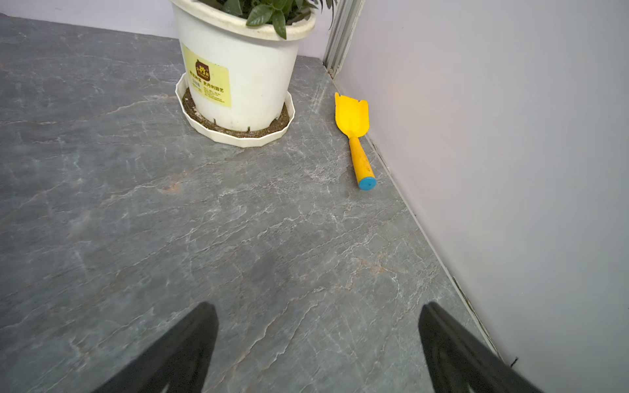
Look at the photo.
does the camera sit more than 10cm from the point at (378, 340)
yes
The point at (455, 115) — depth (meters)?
0.331
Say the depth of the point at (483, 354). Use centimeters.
6.6
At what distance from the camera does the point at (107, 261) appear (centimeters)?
19.2
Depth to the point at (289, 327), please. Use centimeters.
20.9
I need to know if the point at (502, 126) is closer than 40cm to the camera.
yes
